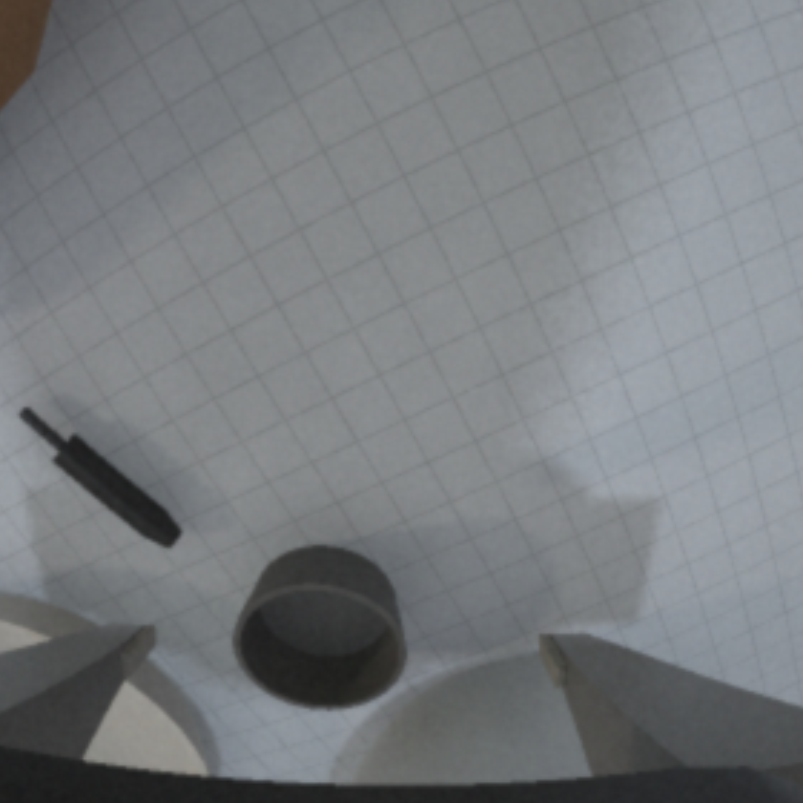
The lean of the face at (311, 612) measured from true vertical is 90°.
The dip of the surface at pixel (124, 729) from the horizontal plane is 0°.
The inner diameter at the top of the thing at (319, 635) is 4.0 centimetres.
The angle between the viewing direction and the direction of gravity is 23°.
